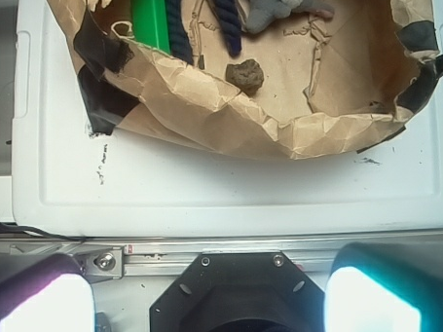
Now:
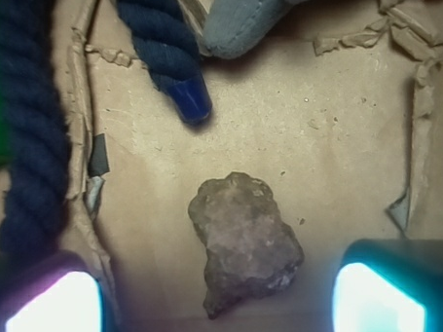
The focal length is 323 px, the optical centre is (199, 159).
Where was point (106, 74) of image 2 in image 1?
[205, 32]
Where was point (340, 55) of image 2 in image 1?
[292, 36]
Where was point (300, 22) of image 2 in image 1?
[279, 23]
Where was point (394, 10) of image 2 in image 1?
[313, 22]
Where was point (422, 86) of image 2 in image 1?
[317, 49]
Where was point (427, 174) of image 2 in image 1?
[317, 80]
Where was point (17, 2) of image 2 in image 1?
out of view
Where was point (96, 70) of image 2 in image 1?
[201, 30]
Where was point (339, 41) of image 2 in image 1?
[292, 31]
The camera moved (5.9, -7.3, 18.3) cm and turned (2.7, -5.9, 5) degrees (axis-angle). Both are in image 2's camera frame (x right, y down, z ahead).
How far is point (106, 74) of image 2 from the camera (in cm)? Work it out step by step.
In image 1: (205, 32)
Lens distortion: small
With the camera's turn undone = (205, 32) rotated by (-2.7, 5.9, -5) degrees = (228, 47)
Disparity in x = 228 - 106 = 122 px
Pixels from centre = 228 - 199 = 29 px
Depth = (focal length * move right - pixels from centre * move ahead) / disparity = (323 * 5.9 - 29 * 18.3) / 122 = (1905.7 - 530.7) / 122 = 1375 / 122 = 11.3 cm
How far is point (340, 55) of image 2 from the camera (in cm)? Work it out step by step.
In image 1: (292, 36)
Lens distortion: small
With the camera's turn undone = (292, 36) rotated by (-2.7, 5.9, -5) degrees = (316, 40)
Disparity in x = 316 - 340 = -24 px
Pixels from centre = 316 - 199 = 117 px
Depth = (focal length * move right - pixels from centre * move ahead) / disparity = (323 * 5.9 - 117 * 18.3) / (-24) = (1905.7 - 2141.1) / (-24) = -235.4 / (-24) = 9.8 cm
